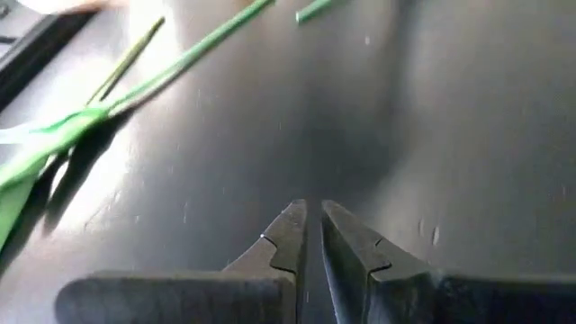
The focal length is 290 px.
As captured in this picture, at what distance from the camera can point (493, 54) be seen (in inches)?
8.11

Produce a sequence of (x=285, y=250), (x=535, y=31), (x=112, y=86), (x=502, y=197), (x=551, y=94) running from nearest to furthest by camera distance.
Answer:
(x=285, y=250)
(x=502, y=197)
(x=551, y=94)
(x=535, y=31)
(x=112, y=86)

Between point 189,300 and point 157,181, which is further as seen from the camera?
point 157,181

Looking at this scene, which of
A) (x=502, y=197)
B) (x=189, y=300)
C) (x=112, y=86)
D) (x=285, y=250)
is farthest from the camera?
(x=112, y=86)

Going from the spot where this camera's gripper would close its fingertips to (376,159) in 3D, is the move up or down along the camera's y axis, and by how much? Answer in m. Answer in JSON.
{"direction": "up", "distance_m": 0.022}

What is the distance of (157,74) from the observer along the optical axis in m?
0.256

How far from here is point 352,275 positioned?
70 millimetres

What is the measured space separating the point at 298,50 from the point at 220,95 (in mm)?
75

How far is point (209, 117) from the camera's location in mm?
221

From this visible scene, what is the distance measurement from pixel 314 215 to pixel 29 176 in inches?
8.02

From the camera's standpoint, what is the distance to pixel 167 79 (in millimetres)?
252

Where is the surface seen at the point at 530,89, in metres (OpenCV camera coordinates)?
(0.156, -0.048, 0.186)

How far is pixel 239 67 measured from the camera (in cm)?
24.4

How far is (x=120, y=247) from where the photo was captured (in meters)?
0.178

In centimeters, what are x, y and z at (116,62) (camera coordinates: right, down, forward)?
(-16.7, -9.8, 27.9)

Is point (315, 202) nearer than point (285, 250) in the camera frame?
No

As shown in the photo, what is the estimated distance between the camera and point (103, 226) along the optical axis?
188 mm

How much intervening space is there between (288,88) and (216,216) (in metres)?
0.109

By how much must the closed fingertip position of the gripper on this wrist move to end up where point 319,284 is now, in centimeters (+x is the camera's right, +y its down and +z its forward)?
(0.5, 4.3, 3.9)

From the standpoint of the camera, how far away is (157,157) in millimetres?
209

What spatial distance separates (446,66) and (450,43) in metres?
0.025

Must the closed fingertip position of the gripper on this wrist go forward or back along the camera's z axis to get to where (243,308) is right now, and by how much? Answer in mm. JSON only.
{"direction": "back", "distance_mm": 75}

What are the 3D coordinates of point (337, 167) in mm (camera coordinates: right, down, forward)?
(30, 2, 181)

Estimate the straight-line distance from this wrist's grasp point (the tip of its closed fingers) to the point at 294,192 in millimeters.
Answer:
68

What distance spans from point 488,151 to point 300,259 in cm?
15.8

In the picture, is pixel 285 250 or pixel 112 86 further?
pixel 112 86

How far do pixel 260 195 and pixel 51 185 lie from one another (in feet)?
0.530
